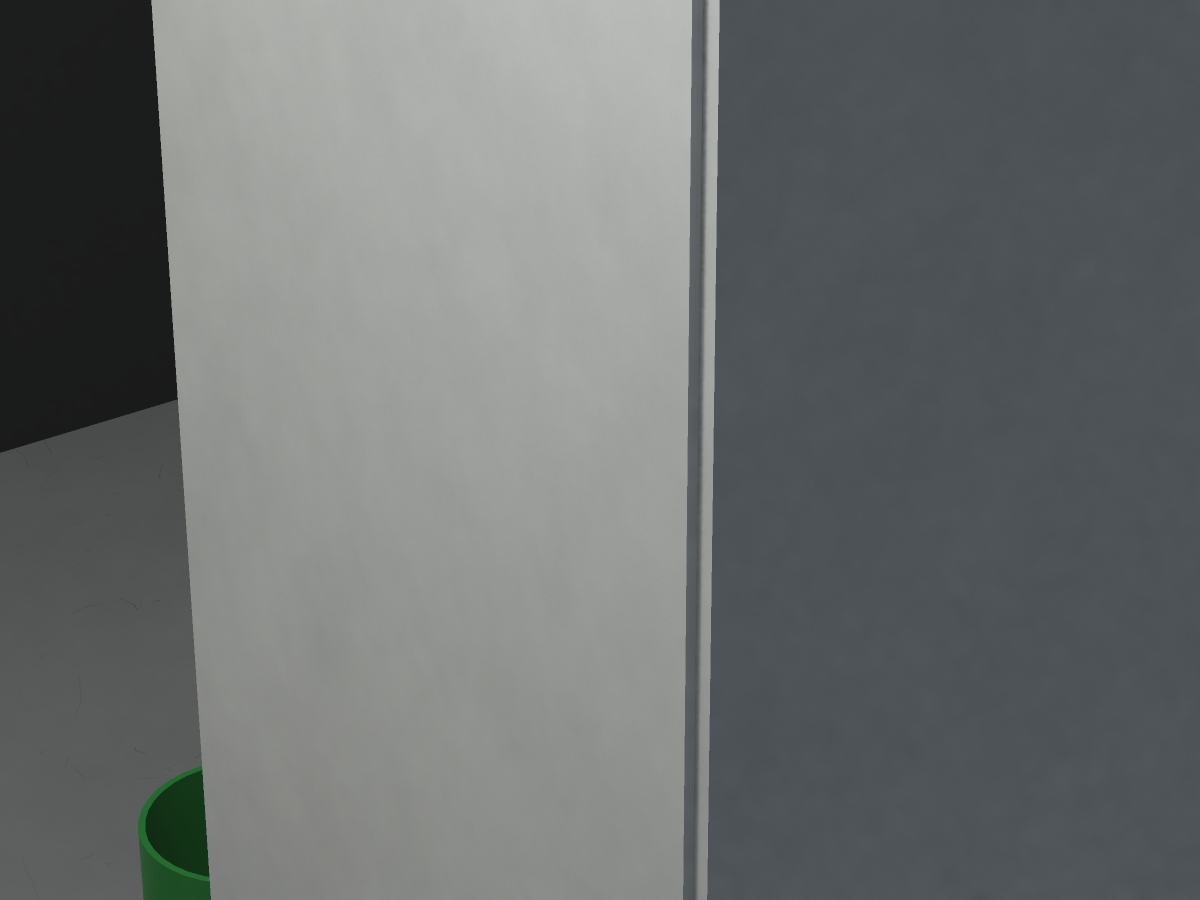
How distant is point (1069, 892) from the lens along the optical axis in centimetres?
123.3

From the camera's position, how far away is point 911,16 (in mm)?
1037

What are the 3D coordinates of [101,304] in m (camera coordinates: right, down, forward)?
(-0.268, -0.078, 2.065)

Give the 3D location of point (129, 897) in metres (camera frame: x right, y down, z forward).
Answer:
(-0.211, 0.201, 1.725)

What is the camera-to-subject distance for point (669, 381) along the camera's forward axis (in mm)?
1071

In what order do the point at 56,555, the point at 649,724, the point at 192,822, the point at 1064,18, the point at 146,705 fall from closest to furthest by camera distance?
the point at 1064,18 → the point at 649,724 → the point at 192,822 → the point at 146,705 → the point at 56,555

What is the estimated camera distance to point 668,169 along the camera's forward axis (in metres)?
1.040

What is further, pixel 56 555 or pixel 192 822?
pixel 56 555

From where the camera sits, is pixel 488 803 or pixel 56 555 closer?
pixel 488 803

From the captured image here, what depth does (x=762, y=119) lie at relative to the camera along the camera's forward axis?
3.362 feet

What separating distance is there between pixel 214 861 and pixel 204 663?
0.094 metres

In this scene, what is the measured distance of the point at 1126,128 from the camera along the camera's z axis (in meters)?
1.098

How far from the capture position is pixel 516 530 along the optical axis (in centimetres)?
118.2

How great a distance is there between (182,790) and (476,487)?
489mm

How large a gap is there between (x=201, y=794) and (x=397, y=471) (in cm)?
44.4

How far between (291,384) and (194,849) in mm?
417

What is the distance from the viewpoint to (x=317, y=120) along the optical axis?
1229mm

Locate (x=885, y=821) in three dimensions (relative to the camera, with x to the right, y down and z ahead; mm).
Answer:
(87, 113, 1172)

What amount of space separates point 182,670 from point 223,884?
0.398m

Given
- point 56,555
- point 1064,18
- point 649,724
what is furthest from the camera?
point 56,555

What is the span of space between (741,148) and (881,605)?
170 millimetres

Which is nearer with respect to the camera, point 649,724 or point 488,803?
point 649,724

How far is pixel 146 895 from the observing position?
5.306 feet
